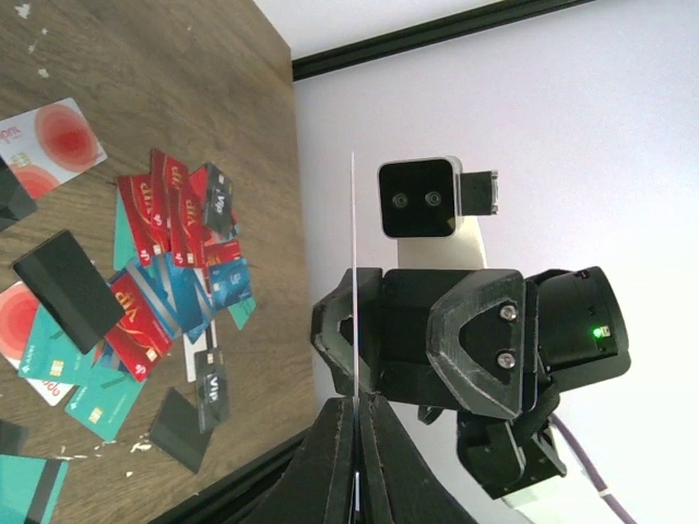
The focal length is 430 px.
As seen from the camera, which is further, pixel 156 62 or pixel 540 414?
pixel 156 62

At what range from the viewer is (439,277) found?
0.723 ft

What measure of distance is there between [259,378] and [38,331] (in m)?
0.31

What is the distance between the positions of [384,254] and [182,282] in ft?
1.35

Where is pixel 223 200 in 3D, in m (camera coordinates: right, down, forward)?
(-0.166, -0.083, 0.543)

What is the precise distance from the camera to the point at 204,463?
1.480ft

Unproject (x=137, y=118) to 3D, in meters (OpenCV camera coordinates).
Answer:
(-0.214, -0.146, 0.419)

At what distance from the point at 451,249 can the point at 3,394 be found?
0.984 feet

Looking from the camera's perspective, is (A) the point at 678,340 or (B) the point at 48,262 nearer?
(B) the point at 48,262

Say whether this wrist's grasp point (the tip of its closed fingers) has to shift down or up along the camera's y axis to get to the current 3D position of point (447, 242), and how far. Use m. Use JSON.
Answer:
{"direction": "up", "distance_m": 0.047}

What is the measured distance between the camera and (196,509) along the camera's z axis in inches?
16.93

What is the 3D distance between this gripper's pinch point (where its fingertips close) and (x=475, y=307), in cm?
8.5

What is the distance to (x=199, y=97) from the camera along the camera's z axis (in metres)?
0.53

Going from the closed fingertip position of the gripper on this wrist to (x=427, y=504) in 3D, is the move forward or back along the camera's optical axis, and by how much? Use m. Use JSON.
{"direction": "back", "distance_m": 0.042}

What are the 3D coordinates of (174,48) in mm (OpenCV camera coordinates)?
(-207, -250, 488)

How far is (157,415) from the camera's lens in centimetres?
39.7

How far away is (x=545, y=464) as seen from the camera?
0.970 ft

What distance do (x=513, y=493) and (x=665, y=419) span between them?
1.546ft

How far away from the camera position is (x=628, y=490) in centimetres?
63.2

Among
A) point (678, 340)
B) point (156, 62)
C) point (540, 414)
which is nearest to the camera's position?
point (540, 414)

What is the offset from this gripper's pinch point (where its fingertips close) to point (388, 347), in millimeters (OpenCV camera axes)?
(18, 9, 133)

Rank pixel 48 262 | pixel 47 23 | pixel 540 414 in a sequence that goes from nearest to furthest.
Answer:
pixel 540 414
pixel 48 262
pixel 47 23

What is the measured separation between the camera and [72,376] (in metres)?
0.32

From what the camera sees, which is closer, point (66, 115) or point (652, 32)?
point (66, 115)

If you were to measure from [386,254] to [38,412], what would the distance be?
1.892ft

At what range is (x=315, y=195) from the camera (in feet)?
2.77

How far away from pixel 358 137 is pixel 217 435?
589 millimetres
